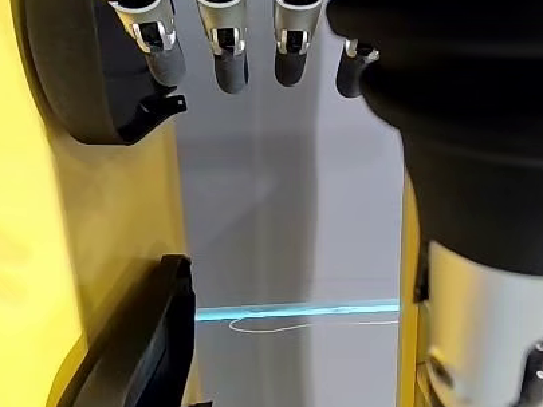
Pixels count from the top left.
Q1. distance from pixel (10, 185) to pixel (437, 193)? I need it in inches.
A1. about 8.9 inches

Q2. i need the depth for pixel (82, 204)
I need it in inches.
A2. about 12.0 inches

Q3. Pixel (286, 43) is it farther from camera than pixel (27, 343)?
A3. no

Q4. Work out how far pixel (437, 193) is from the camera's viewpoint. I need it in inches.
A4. about 2.5 inches

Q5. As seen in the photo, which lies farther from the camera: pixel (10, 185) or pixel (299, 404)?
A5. pixel (299, 404)

